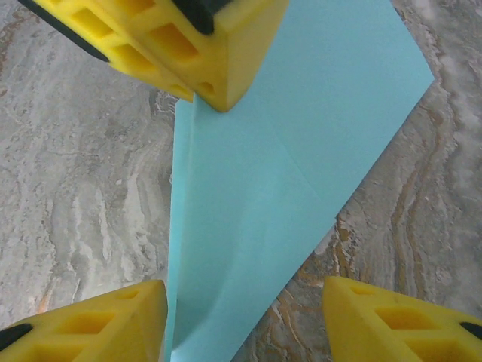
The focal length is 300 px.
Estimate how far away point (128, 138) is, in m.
0.144
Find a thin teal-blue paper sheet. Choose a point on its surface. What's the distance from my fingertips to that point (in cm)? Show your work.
Where the fingertips would meet: at (245, 292), depth ≈ 9.3 cm
Thin teal-blue paper sheet: at (236, 244), depth ≈ 11.0 cm
Ahead = object depth - fingertip depth = 11.0 - 9.3 = 1.7 cm
Right of the fingertips ≈ -0.3 cm
Down from the fingertips ≈ -1.2 cm
Straight-line distance = √(ahead² + right² + down²) = √(1.7² + (-0.3)² + (-1.2)²) = 2.1 cm
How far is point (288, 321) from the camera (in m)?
0.109
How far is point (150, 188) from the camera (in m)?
0.132
